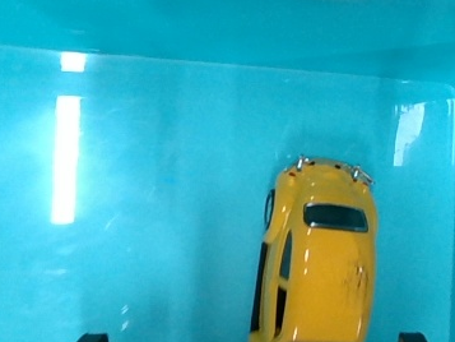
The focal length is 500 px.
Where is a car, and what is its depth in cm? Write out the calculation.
Pixel: (314, 291)
Edge pixels: (257, 281), (373, 297)
Span in the image = √((373 − 257)² + (297 − 281)²) = 117 px
Real span ≈ 4.5 cm
Depth = focal length × real span ÷ span in the image = 500 × 4.5 ÷ 117 = 19.2 cm
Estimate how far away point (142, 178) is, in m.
0.19
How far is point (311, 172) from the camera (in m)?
0.19
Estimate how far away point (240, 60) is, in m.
0.20
